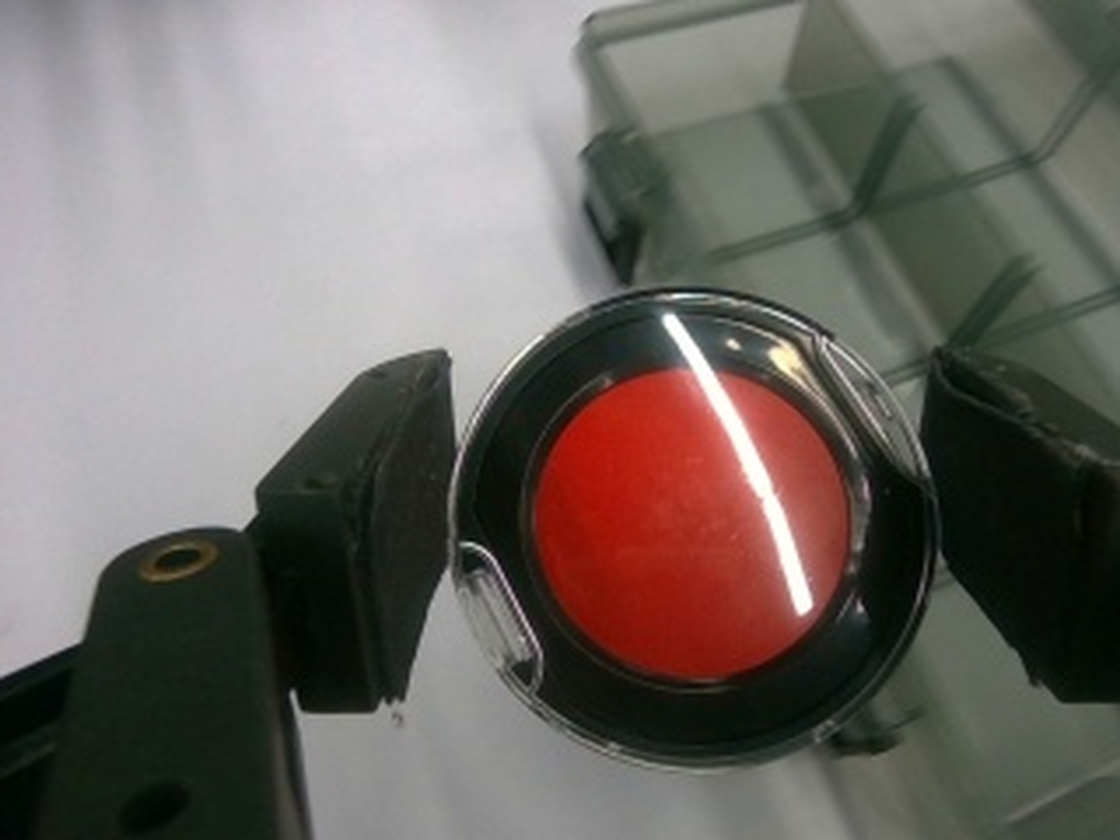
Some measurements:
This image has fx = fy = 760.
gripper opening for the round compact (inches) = 2.2
